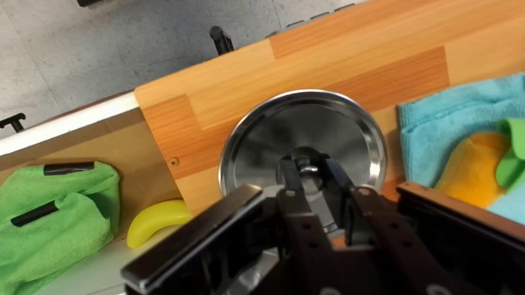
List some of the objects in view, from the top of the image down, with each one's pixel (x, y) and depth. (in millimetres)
blue towel: [431, 127]; 218 mm
orange plush toy: [468, 175]; 197 mm
yellow toy banana: [155, 217]; 336 mm
green cloth: [33, 255]; 303 mm

